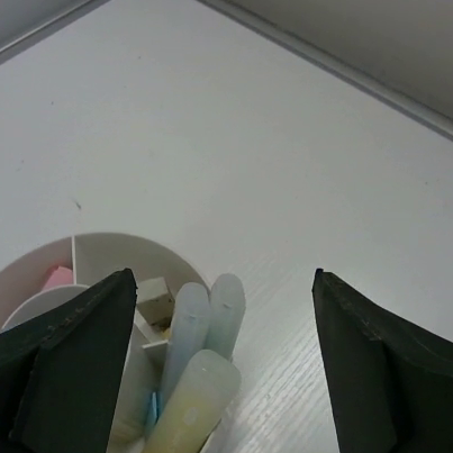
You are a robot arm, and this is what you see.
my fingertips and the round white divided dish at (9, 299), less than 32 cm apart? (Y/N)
Y
